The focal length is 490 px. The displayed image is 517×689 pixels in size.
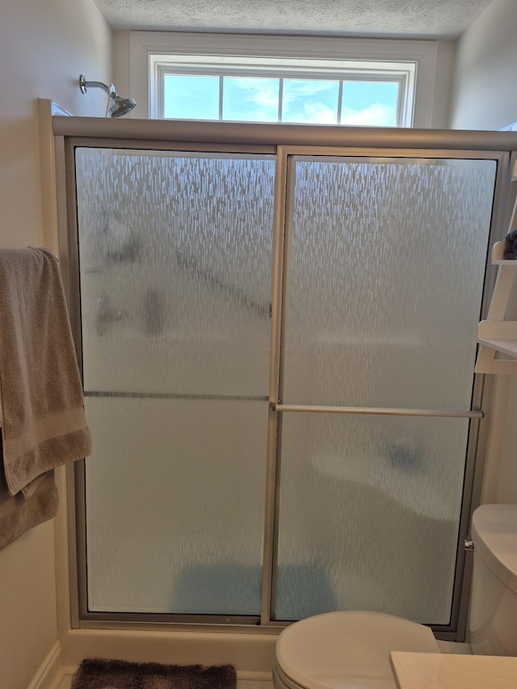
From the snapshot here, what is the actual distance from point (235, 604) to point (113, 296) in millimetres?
1187

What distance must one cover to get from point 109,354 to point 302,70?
4.90 ft

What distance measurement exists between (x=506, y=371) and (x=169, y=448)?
108cm

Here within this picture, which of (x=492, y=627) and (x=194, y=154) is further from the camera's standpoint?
(x=194, y=154)

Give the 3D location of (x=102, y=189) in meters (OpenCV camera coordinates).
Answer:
(-0.49, -0.49, 1.53)

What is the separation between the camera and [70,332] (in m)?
1.40

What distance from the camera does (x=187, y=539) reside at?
5.72 ft

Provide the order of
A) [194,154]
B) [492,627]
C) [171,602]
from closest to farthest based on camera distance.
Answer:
[492,627], [194,154], [171,602]

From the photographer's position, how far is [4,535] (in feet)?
3.95

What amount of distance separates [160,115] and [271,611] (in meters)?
2.09

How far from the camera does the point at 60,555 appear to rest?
169cm

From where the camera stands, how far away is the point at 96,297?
5.21 ft

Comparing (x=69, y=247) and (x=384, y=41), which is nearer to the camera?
(x=69, y=247)

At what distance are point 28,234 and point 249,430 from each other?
916 millimetres

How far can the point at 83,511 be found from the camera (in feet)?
5.59

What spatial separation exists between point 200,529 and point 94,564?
0.41m

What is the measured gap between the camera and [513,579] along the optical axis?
1.15 metres

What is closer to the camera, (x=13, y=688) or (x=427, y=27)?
(x=13, y=688)

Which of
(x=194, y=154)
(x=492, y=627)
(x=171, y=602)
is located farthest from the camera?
(x=171, y=602)

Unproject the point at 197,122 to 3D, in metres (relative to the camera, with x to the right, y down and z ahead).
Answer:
(-0.18, -0.66, 1.45)

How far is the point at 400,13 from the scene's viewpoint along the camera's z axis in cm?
180

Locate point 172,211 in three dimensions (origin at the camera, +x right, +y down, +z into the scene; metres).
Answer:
(-0.27, -0.42, 1.55)

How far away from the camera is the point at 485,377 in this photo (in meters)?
1.62
